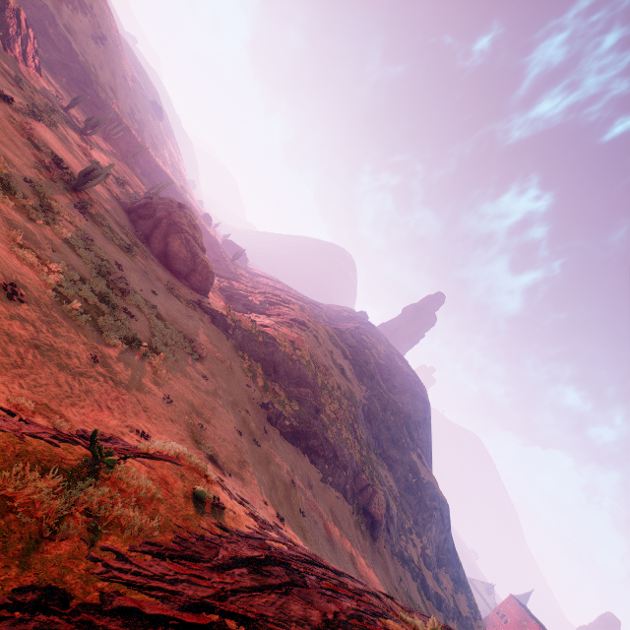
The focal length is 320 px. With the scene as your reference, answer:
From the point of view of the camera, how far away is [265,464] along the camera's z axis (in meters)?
18.9

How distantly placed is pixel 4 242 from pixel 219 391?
1262 centimetres

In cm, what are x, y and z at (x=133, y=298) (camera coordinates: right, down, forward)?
(-985, -88, 1708)

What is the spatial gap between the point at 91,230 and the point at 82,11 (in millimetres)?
68197

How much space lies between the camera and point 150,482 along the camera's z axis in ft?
16.5

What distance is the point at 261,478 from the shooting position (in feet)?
55.5

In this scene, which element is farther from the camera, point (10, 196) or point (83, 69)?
point (83, 69)

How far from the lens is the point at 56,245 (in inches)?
536

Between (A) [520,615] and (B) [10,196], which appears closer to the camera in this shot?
(B) [10,196]

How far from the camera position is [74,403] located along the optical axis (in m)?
8.64

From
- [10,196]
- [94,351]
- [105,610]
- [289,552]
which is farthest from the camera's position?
[10,196]

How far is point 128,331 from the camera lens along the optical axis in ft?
46.3

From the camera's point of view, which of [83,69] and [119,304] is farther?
[83,69]

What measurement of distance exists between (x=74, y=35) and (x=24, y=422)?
74743 mm

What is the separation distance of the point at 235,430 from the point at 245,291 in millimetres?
41287

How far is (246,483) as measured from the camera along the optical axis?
1481cm

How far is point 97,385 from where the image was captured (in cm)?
1000

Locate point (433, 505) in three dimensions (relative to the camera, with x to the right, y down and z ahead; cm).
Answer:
(1877, 3014, 4984)

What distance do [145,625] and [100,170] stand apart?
24697 millimetres

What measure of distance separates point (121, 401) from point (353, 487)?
27218mm

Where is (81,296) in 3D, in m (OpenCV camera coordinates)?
(-9.37, -0.73, 12.62)

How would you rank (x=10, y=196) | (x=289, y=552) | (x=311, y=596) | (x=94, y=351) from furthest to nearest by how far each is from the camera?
(x=10, y=196), (x=94, y=351), (x=289, y=552), (x=311, y=596)

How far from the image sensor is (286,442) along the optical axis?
2606 cm
